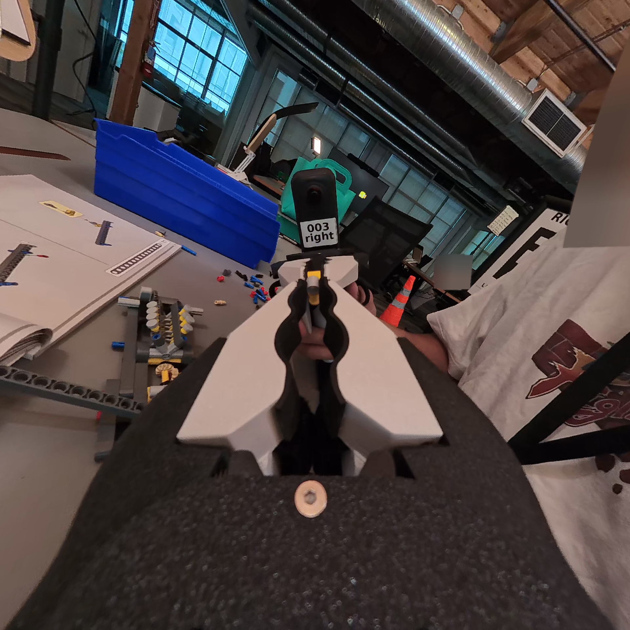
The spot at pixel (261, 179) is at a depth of 270.4 centimetres.
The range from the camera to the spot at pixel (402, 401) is 7.3 centimetres.
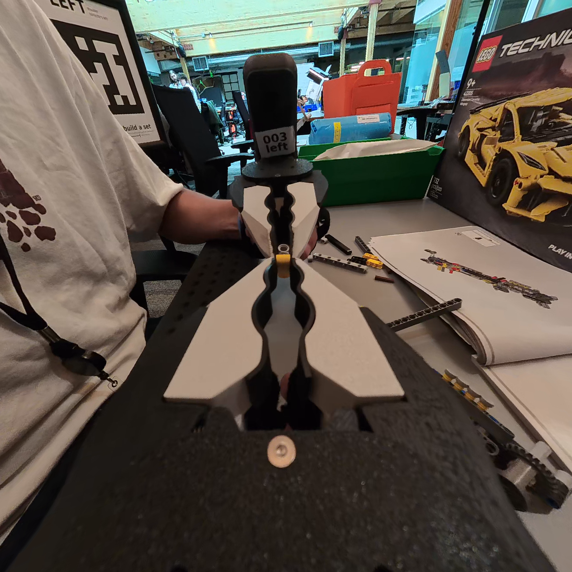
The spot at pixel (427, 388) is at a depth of 6.6 centimetres.
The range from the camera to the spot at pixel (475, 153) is 41.5 centimetres.
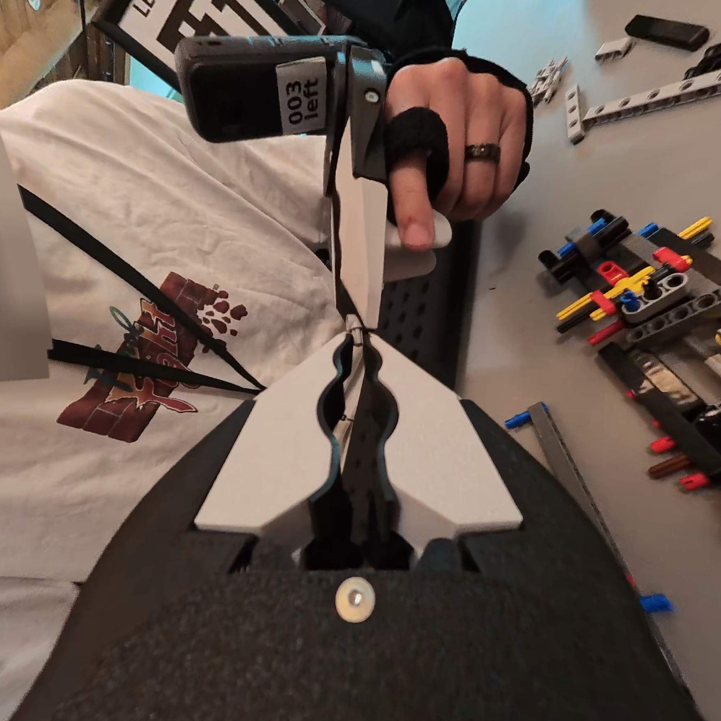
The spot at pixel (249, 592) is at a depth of 4.9 centimetres.
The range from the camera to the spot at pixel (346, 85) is 16.8 centimetres.
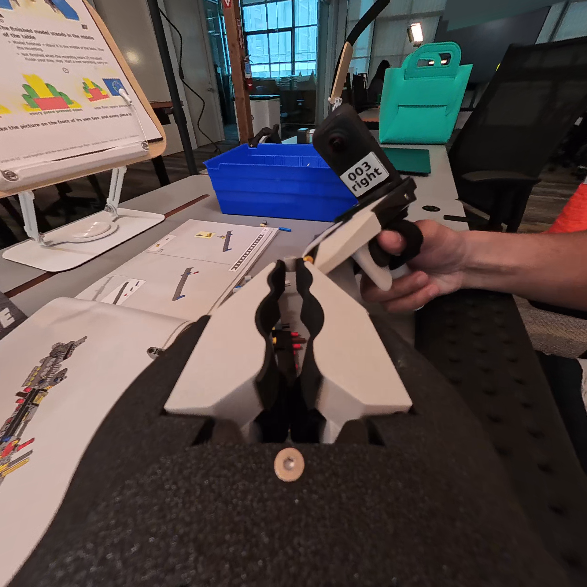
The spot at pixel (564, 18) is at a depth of 408.5 centimetres.
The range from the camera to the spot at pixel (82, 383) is 21.5 centimetres.
